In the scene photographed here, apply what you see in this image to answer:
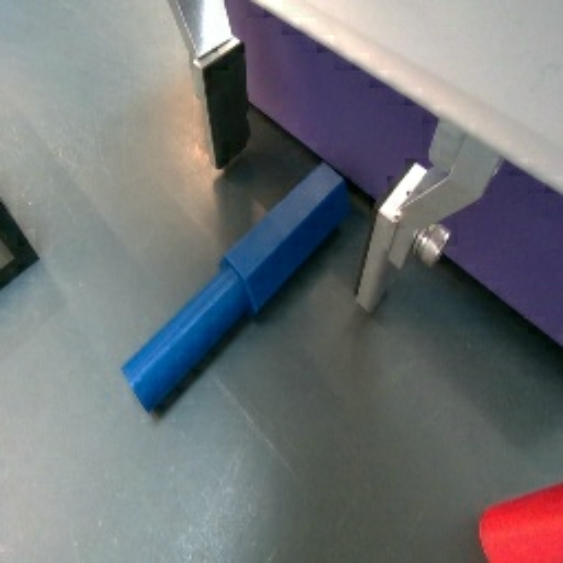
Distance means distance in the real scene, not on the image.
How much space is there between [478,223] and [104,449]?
14.6cm

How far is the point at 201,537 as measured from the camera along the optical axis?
0.341ft

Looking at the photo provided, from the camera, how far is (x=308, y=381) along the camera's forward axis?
12.6 cm

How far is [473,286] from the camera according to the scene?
14.4cm

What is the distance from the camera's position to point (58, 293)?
14.0 cm

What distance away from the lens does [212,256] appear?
14.9 centimetres

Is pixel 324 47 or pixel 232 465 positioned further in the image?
pixel 324 47

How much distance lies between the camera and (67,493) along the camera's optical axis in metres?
0.108

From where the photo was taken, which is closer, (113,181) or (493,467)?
(493,467)

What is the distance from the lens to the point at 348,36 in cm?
7.3

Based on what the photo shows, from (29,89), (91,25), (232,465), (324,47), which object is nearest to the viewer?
(232,465)

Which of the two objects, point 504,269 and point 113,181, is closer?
point 504,269

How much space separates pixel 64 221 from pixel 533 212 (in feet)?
0.613

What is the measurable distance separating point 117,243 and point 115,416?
0.060 m

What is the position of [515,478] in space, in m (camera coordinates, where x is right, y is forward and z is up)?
(0.079, 0.112, -0.049)

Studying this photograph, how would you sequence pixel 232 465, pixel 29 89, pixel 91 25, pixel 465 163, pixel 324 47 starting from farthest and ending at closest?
1. pixel 91 25
2. pixel 29 89
3. pixel 324 47
4. pixel 232 465
5. pixel 465 163

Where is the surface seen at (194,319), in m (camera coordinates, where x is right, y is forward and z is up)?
(-0.027, 0.117, -0.010)

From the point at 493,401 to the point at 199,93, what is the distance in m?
0.152

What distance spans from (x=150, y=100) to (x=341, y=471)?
177mm

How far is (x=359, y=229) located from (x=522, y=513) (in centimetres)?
9.6

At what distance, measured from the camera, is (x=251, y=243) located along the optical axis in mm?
127

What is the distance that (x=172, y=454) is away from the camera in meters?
0.114

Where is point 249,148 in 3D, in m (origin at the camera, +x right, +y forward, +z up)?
(-0.013, 0.179, 0.052)
